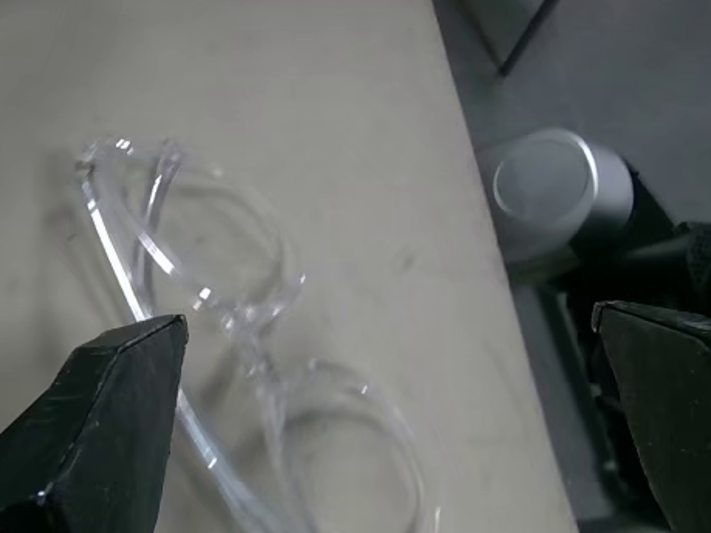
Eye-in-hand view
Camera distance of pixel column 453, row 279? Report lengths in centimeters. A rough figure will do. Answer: 17 centimeters
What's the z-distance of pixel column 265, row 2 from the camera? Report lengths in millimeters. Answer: 189 millimeters
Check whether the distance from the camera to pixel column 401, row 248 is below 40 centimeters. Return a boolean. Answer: true
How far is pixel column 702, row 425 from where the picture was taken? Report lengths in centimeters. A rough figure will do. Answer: 8 centimeters
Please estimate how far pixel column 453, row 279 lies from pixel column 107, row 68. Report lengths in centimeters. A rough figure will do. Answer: 11 centimeters
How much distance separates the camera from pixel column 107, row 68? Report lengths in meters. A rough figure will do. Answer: 0.16 meters
